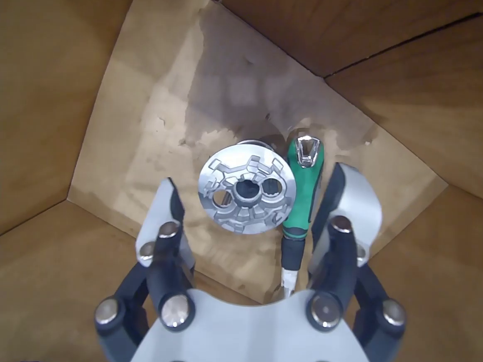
What's the wheel's width? Use cm.
Answer: Approximately 5.5 cm
What is the true 3D distance from the wheel at (247, 194) to the screwdriver at (306, 199)? Use cm.
Answer: Approximately 5.7 cm
What distance is the wheel from the camera at? Use cm.
Answer: Approximately 11.6 cm
Give me the depth of the box. Use cm.
Answer: Approximately 14.9 cm
